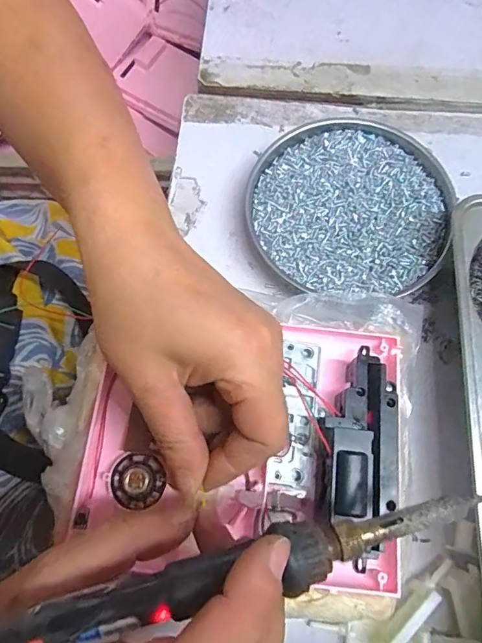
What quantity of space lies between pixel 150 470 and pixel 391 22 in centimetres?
38.7

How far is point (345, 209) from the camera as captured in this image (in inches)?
12.37

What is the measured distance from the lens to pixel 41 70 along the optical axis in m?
0.235

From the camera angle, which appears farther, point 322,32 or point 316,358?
point 322,32

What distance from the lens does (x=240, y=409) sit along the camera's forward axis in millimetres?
188

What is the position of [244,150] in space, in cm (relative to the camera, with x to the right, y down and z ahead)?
(0.3, -12.9, 34.4)

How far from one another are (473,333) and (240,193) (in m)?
0.177

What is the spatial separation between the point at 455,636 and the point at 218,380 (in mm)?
193

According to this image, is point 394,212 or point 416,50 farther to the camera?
point 416,50

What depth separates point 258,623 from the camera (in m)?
0.128

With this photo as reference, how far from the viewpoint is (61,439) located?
250mm

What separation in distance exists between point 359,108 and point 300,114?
47mm

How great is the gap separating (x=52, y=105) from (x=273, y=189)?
0.476ft

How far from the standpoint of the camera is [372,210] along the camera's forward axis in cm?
31.6

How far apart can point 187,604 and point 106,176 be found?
6.99 inches

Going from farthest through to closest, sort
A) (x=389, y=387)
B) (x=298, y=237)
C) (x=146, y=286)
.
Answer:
(x=298, y=237), (x=389, y=387), (x=146, y=286)

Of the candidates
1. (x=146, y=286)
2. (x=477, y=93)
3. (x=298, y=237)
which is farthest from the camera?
(x=477, y=93)

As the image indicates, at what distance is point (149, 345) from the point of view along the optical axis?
185 mm

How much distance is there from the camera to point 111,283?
18.9cm

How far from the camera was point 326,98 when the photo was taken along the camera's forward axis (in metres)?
0.354

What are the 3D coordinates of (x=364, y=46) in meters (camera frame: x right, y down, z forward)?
(0.100, -0.223, 0.368)

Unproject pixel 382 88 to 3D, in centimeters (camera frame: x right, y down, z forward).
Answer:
(10.9, -17.9, 34.8)

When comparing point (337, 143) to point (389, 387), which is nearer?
point (389, 387)
